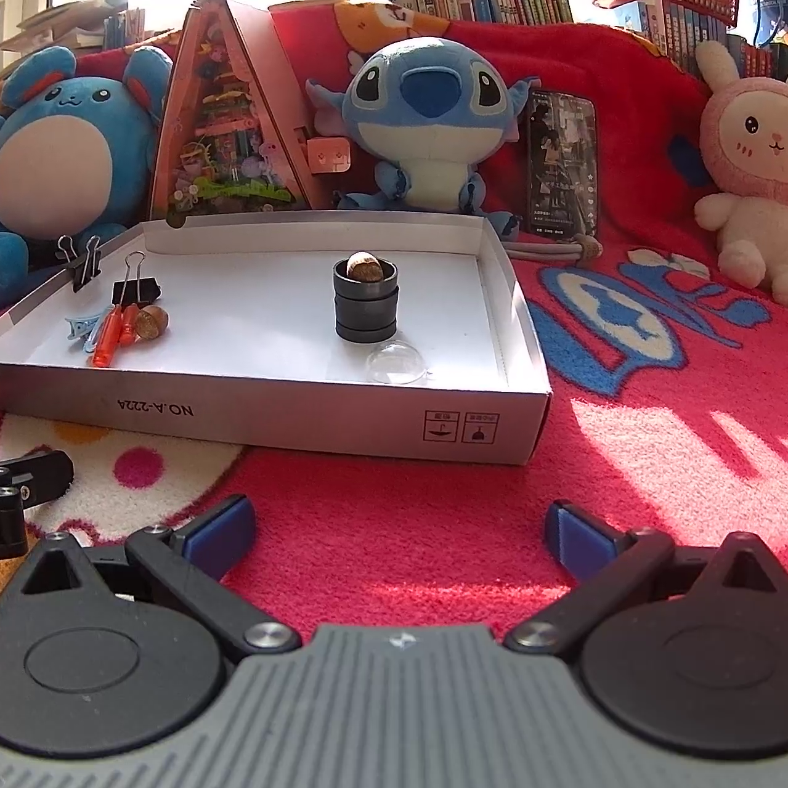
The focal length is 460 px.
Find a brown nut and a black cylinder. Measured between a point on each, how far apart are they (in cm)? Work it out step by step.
Brown nut: pixel (363, 268), depth: about 22.2 cm
Black cylinder: pixel (363, 304), depth: about 22.7 cm
Offset across the image: about 1.7 cm
Depth offset = 22.7 - 22.2 = 0.5 cm
Distance = sqrt(offset across the image^2 + depth offset^2) = sqrt(1.7^2 + 0.5^2) = 1.8 cm
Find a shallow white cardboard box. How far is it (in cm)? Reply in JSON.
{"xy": [271, 382], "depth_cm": 15.5}
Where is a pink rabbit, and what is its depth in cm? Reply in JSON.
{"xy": [784, 248], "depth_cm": 32.0}
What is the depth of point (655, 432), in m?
0.187
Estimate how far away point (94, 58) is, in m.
0.304
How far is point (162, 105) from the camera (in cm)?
33.3
